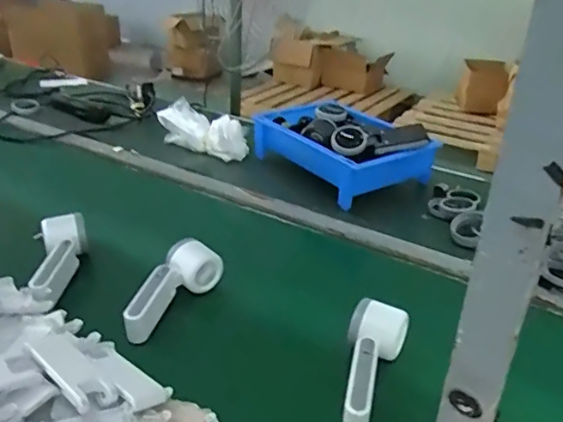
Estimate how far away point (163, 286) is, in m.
0.66
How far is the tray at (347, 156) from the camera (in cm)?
103.9
